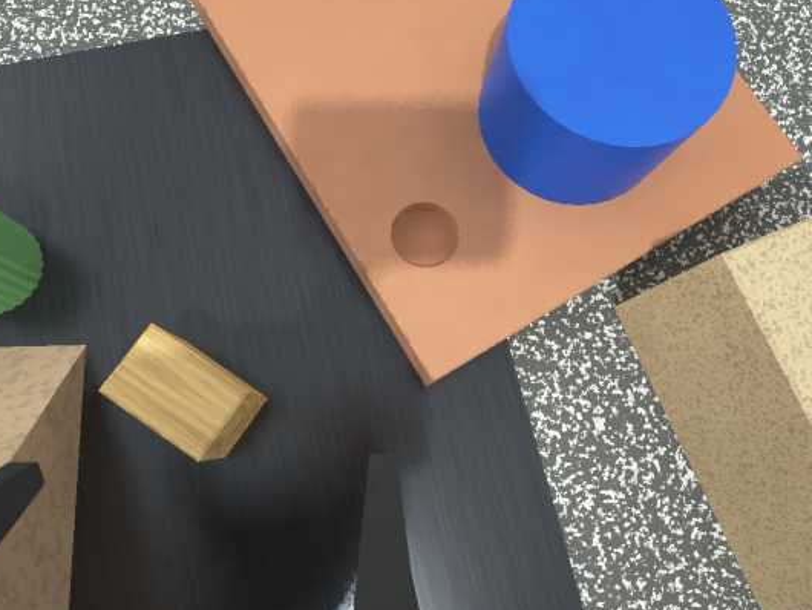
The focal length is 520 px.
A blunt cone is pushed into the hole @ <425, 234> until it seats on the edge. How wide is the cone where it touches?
about 19 mm
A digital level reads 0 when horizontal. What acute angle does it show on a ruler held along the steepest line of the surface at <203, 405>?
about 0 deg
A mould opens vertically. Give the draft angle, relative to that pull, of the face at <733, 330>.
about 0 deg
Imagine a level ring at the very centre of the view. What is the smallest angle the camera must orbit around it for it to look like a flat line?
about 75 deg
